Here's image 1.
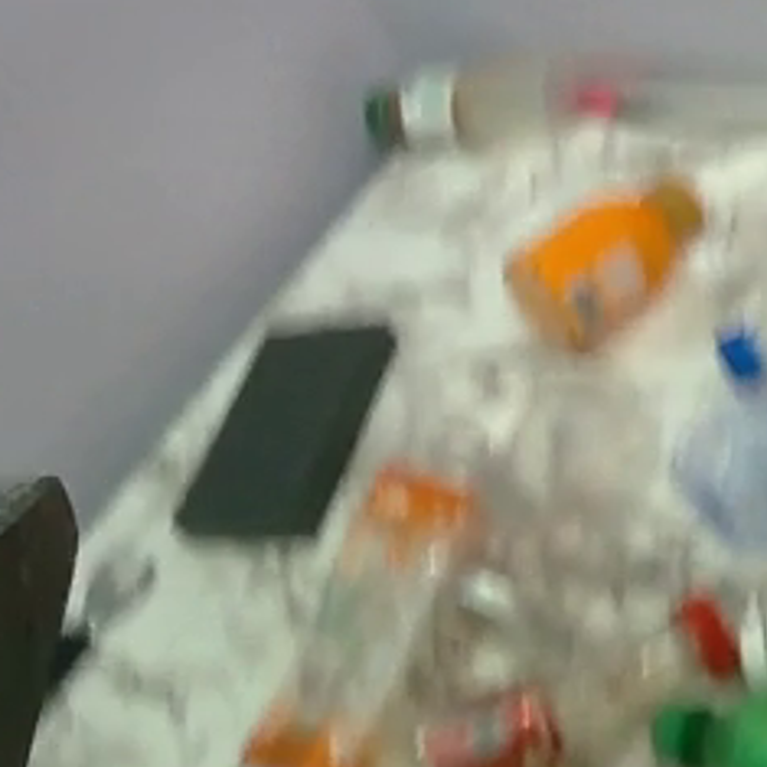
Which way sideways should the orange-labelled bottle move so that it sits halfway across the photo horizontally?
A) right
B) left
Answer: B) left
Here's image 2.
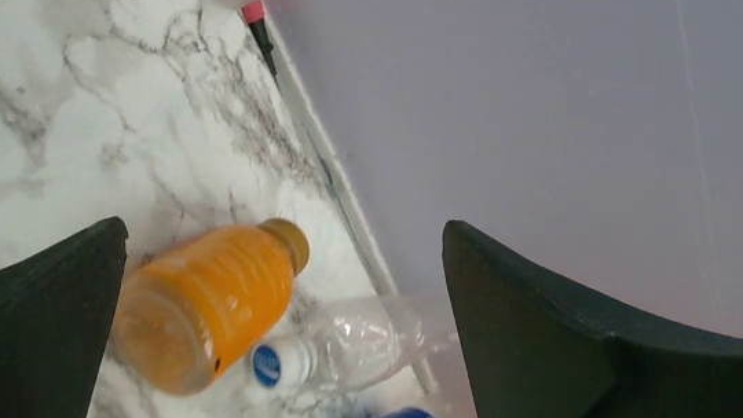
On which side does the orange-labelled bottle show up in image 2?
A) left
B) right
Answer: A) left
